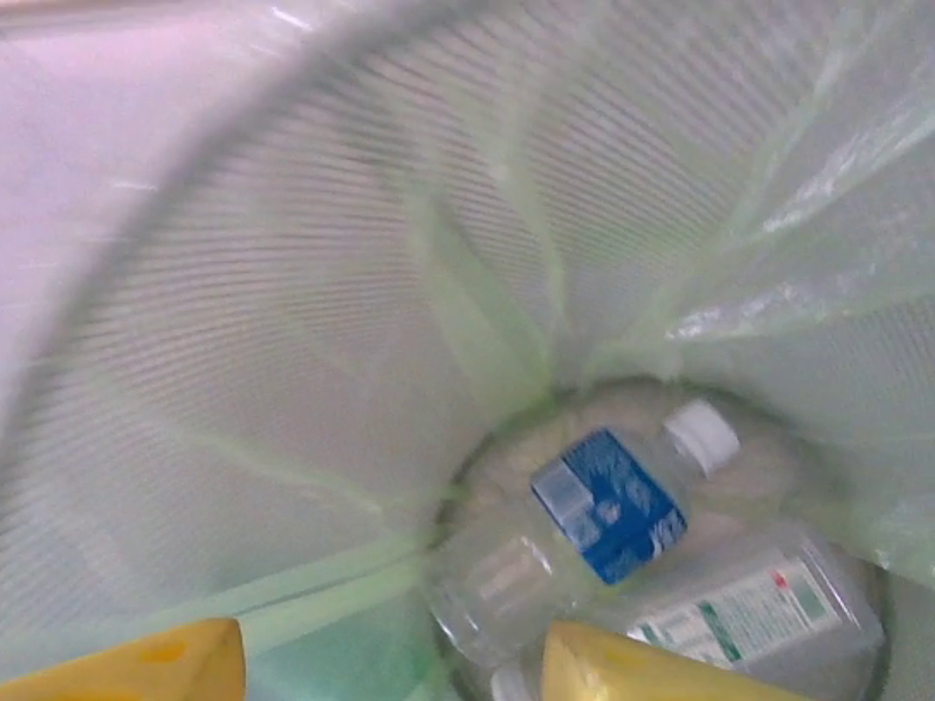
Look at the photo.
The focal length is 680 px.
1. How far ahead, along the approach direction, is the blue-lettered bottle @ (602, 511) from the gripper fingers?
A. 14 inches
B. 7 inches
B
2. how much left or right till im lined up with the blue-lettered bottle @ (602, 511)
A. left: 4 inches
B. right: 4 inches
B
